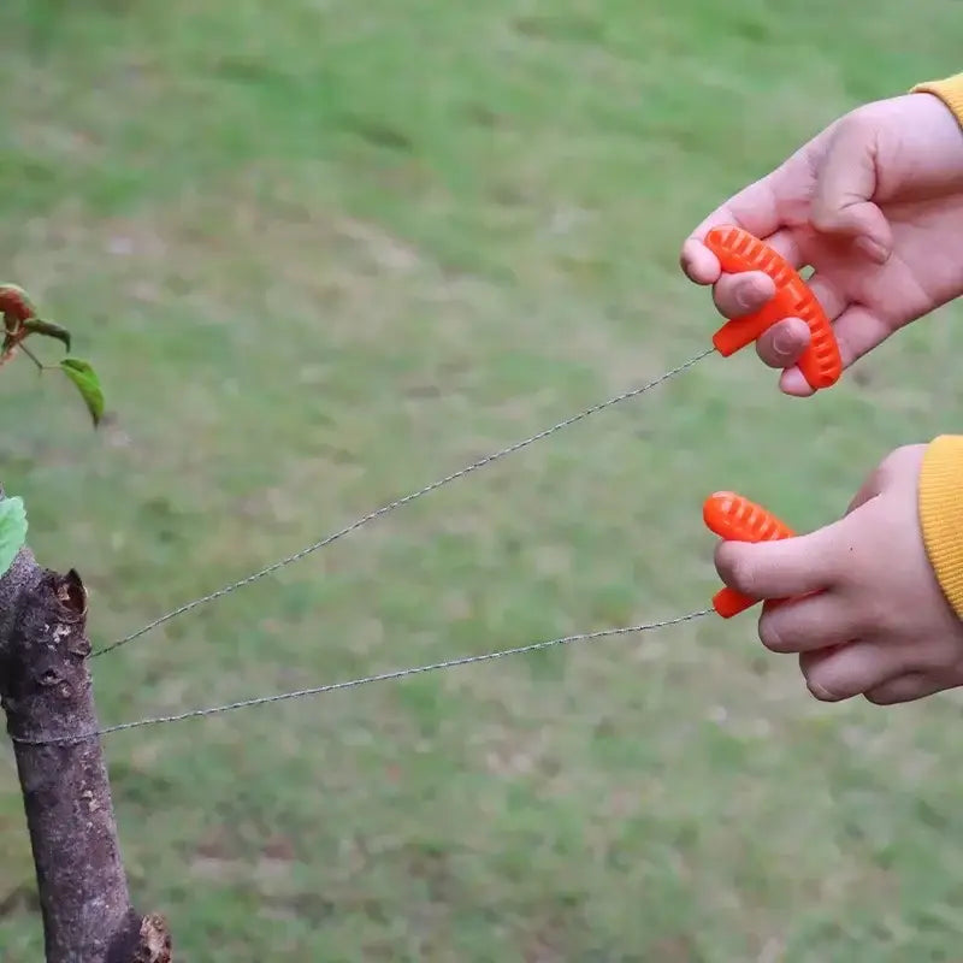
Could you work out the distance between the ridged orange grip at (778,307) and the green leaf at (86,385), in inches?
About 10.8 in.

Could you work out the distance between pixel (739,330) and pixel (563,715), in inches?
About 15.1 in.

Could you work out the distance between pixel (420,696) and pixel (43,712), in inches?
About 18.3 in.

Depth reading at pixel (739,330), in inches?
About 33.7 in.

